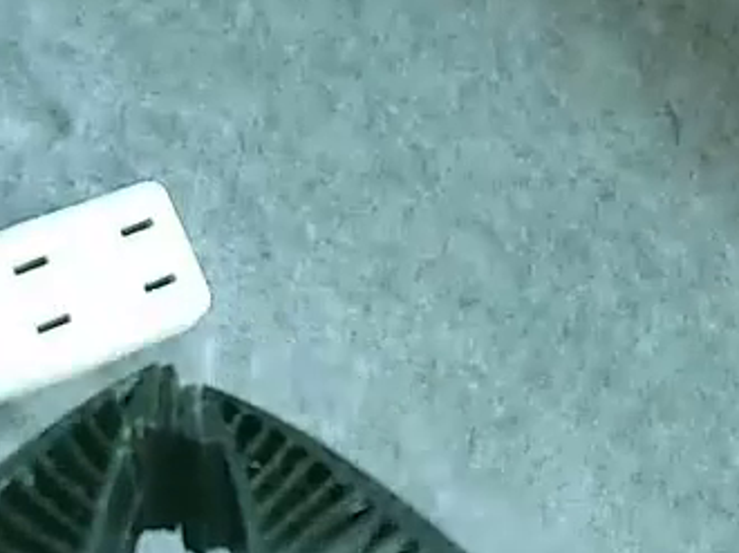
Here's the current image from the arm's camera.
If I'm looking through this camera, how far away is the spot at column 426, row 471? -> 23.7 cm
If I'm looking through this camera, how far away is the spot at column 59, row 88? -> 21.6 cm
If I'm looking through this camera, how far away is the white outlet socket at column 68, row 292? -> 18.7 cm
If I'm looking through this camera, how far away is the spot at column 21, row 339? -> 18.2 cm
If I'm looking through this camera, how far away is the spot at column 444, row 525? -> 23.5 cm
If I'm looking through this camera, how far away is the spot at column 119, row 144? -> 22.0 cm
